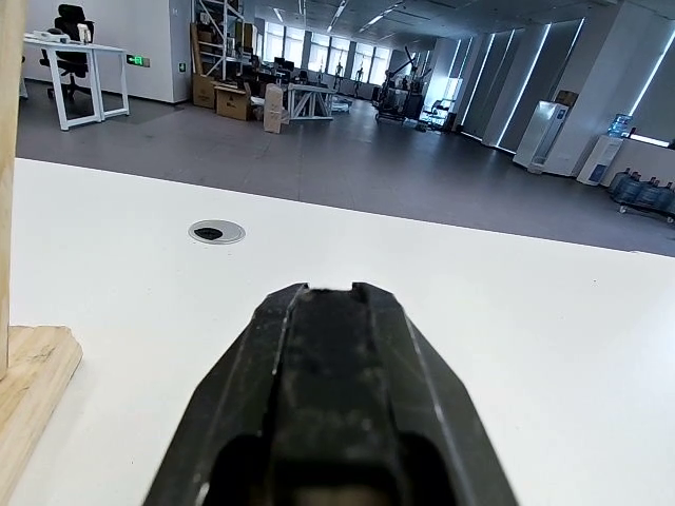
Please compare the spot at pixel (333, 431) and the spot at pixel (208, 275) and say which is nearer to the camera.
Should be the spot at pixel (333, 431).
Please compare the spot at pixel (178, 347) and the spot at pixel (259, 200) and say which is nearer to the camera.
Should be the spot at pixel (178, 347).
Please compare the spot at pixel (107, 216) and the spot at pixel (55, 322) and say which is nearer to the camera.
Should be the spot at pixel (55, 322).
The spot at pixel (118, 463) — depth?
It's about 15.3 centimetres away.
